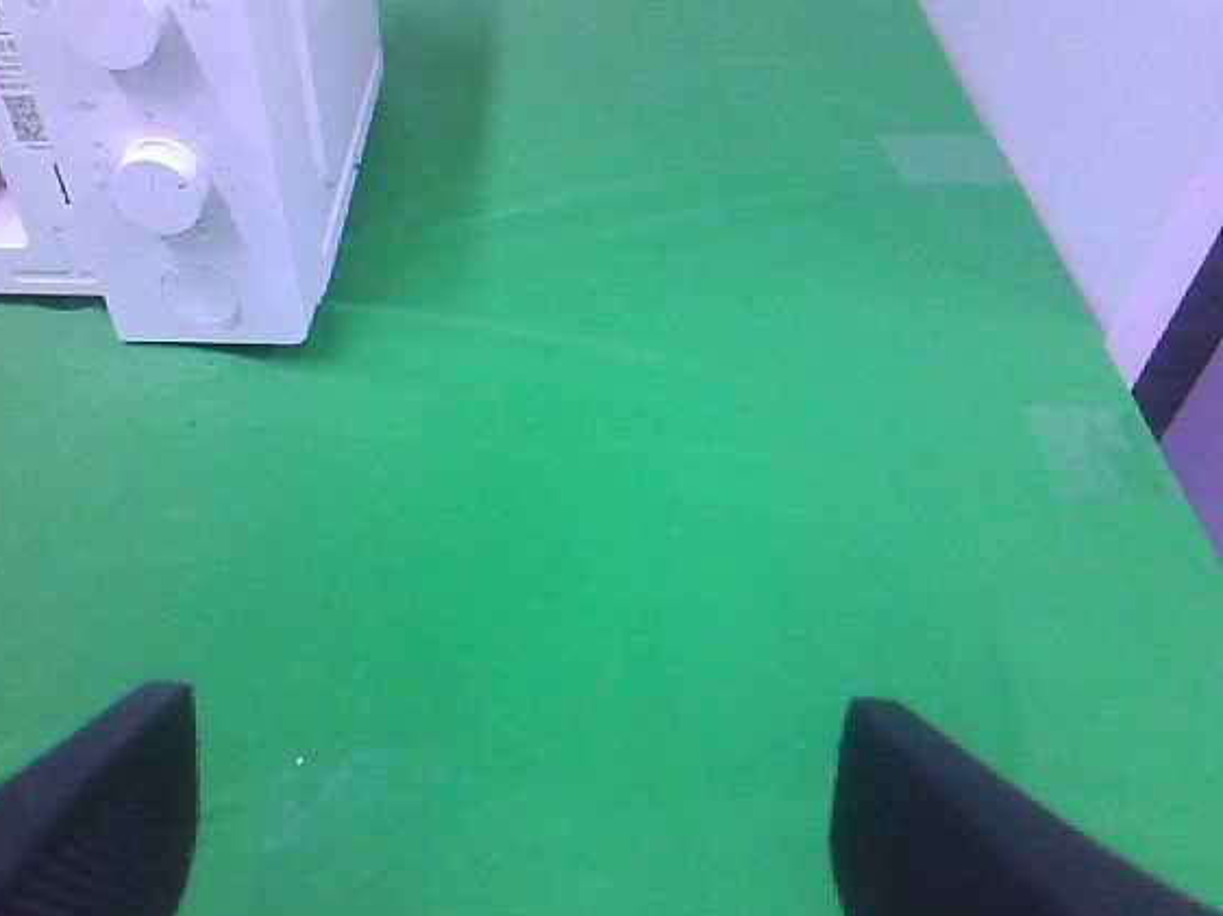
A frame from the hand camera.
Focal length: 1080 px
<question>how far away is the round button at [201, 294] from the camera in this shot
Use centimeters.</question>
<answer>51.1 centimeters</answer>
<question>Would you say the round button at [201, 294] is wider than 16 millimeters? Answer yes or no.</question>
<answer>Yes</answer>
